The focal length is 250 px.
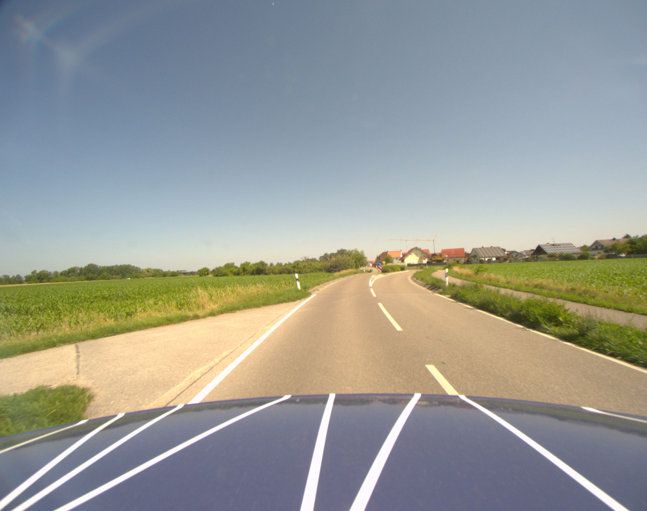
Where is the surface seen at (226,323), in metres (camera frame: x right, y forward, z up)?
(-2.82, 7.40, -1.99)

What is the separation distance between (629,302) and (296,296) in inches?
488

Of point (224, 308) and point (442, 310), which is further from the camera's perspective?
point (224, 308)

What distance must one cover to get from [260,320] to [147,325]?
9.69 feet

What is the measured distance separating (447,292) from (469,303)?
319 cm

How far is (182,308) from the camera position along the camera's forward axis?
34.9 ft

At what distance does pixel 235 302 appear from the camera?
1069 centimetres

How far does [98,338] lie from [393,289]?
13.0 meters

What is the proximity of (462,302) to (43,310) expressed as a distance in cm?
2397

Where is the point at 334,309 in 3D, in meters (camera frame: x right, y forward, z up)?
(0.43, 9.10, -1.97)

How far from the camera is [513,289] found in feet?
42.3

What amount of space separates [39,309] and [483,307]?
79.8ft

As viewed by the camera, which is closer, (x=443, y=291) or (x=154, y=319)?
(x=154, y=319)

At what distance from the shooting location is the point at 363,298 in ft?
38.4

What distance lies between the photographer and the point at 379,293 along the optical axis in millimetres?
13082

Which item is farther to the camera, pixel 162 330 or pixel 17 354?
pixel 162 330

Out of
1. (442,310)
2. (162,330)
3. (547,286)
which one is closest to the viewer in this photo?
(162,330)

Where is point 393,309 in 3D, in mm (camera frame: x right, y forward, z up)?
(2489, 8666, -1897)

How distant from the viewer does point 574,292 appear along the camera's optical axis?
34.3 feet

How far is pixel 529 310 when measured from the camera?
620cm

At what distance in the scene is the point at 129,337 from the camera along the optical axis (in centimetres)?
618

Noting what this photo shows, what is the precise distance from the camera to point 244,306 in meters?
9.60

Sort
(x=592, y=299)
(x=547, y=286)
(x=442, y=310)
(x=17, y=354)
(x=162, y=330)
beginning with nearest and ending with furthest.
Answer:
(x=17, y=354), (x=162, y=330), (x=442, y=310), (x=592, y=299), (x=547, y=286)
